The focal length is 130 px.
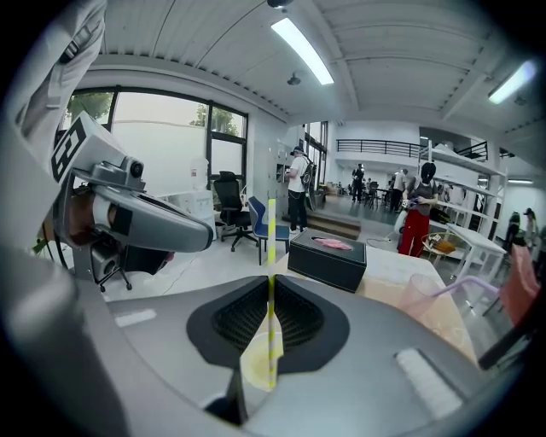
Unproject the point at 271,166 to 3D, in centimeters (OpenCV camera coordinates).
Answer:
(-3.4, -103.0, 258.6)

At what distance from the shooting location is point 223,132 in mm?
2357

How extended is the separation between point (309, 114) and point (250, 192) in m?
2.505

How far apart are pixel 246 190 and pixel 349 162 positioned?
13.660 ft

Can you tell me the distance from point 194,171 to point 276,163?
1.656 m

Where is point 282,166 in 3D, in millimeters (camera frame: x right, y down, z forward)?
(213, -1105, 2821)

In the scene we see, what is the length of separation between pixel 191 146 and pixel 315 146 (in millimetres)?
4155

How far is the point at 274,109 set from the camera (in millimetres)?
2664

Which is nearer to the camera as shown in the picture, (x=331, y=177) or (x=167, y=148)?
(x=167, y=148)

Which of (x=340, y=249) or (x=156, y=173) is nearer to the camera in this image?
(x=340, y=249)

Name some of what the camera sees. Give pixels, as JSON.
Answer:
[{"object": "yellow-and-white striped straw", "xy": [270, 231]}, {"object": "translucent yellow cup", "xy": [254, 363]}]

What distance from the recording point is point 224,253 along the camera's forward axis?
1783 millimetres

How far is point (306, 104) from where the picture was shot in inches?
95.55

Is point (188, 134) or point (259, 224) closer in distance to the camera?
point (259, 224)

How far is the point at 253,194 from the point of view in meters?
2.924

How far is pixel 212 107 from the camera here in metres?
1.929

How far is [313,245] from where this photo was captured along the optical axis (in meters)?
0.340

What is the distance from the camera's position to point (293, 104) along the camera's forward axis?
8.171 ft
